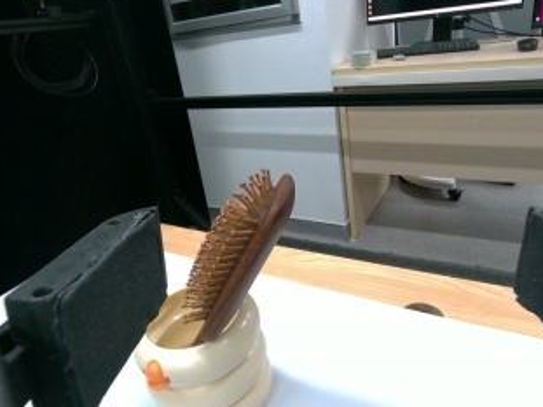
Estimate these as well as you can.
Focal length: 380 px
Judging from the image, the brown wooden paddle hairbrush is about 11 cm long.
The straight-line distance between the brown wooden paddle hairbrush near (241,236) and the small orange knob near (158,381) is 13 cm.
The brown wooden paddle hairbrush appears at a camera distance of 24 cm.
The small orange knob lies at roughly 27 cm from the camera.
